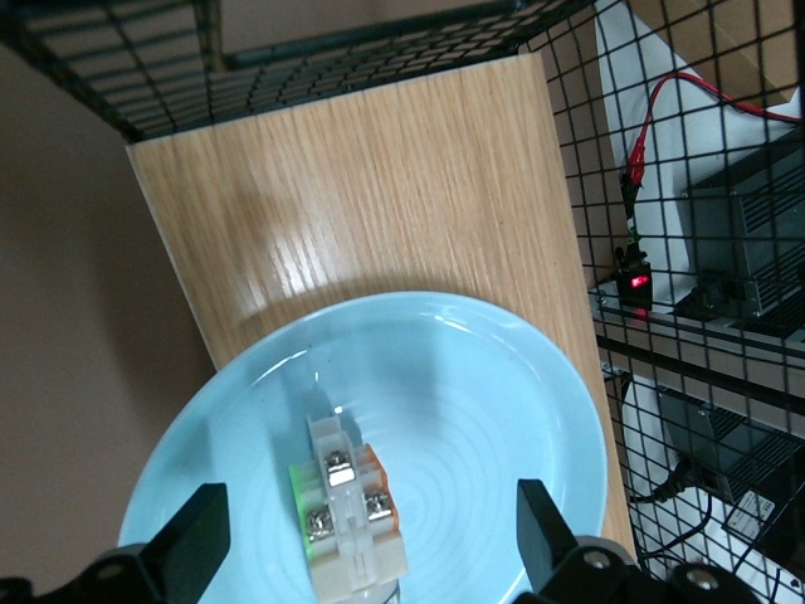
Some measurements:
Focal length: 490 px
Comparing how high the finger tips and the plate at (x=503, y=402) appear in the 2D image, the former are lower.
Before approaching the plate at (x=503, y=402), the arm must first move 51 millimetres right and 19 millimetres up.
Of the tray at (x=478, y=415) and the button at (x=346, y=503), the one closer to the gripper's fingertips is the button.
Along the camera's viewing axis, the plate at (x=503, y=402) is 204 millimetres out.
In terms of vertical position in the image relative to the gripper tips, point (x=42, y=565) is further down.
